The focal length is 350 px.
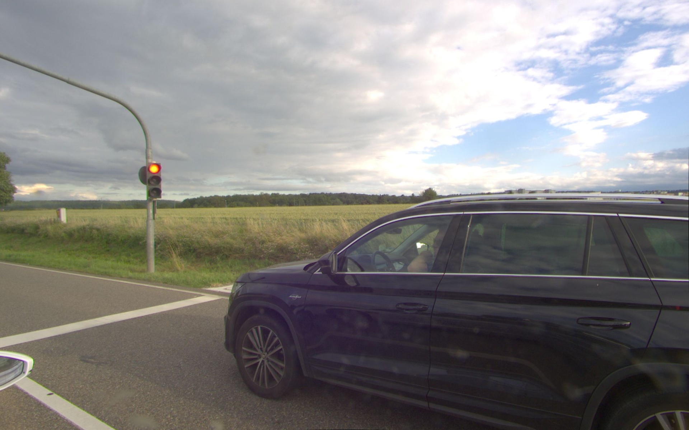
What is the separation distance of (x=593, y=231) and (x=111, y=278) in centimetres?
1133

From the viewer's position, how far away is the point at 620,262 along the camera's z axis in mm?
1889

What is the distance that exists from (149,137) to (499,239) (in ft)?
39.7

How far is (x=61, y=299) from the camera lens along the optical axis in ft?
23.4

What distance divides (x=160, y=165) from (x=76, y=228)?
1576cm

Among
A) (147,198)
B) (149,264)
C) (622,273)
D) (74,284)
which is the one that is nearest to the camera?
(622,273)

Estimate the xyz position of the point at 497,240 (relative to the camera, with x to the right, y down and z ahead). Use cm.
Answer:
(101, 12, 233)

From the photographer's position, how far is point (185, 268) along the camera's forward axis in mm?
12344

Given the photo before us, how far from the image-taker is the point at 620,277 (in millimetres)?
2027

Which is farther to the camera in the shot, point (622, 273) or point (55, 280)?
point (55, 280)

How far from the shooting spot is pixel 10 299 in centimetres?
721

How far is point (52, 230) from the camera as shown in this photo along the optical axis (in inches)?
959

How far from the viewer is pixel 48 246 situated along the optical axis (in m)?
22.7

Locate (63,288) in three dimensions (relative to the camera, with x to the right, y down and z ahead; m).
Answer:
(-6.61, 1.53, 8.28)

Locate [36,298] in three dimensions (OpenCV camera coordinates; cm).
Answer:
(-633, 152, 724)

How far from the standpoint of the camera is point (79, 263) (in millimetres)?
13651

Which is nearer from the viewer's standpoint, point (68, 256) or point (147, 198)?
point (147, 198)

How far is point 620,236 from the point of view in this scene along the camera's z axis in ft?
6.27

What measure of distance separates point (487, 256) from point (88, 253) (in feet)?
71.7

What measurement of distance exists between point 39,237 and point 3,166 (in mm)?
20633

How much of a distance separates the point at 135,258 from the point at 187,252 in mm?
1945

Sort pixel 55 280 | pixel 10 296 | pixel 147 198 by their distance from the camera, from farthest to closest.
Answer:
pixel 147 198
pixel 55 280
pixel 10 296

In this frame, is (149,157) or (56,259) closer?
(149,157)
